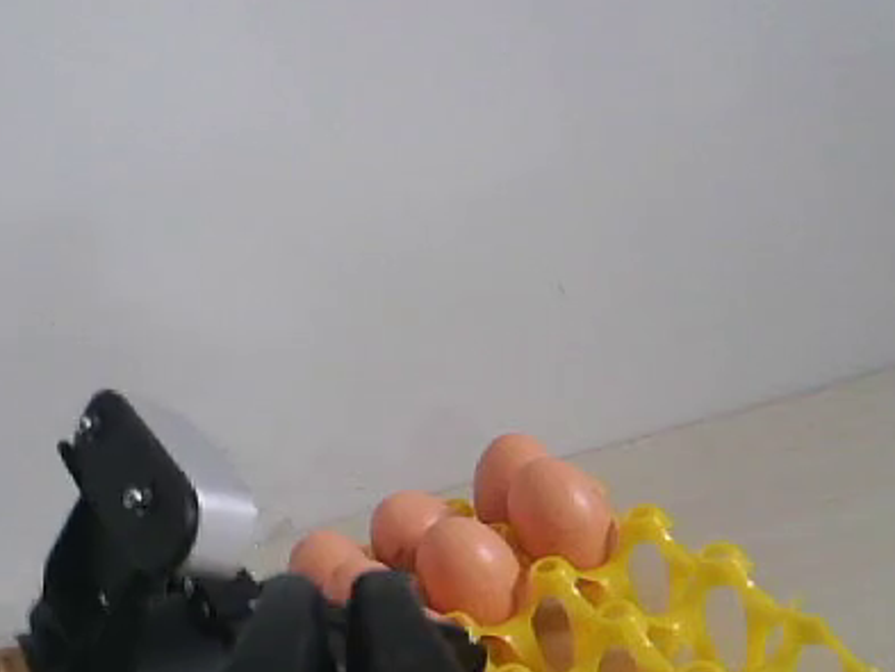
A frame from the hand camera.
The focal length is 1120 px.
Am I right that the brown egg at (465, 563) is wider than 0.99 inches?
yes
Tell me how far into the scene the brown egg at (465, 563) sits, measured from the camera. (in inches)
17.4
